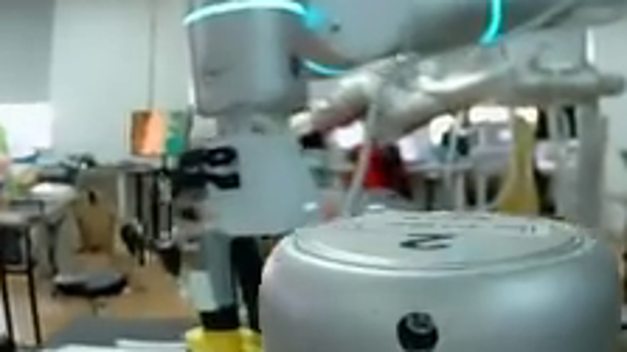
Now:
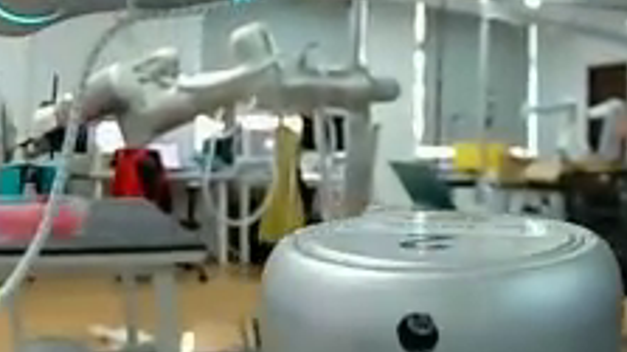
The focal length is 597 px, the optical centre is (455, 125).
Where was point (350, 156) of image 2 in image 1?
[582, 145]
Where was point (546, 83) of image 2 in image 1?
out of view
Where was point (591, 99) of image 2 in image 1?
out of view
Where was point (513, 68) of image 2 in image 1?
out of view
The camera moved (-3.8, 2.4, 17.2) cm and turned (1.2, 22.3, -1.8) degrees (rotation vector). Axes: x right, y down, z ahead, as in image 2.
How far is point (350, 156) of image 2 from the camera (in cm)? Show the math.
In image 1: (582, 145)
Lens distortion: small
Corrected for the turn = (582, 145) rotated by (-1.2, -22.3, 1.8) degrees = (346, 158)
Disparity in x = 346 - 350 = -4 px, too small to triangulate
Depth by eye ~ 219.5 cm
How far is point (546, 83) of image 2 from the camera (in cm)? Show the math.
In image 1: out of view, so can't triangulate
Depth by eye ~ 533.1 cm
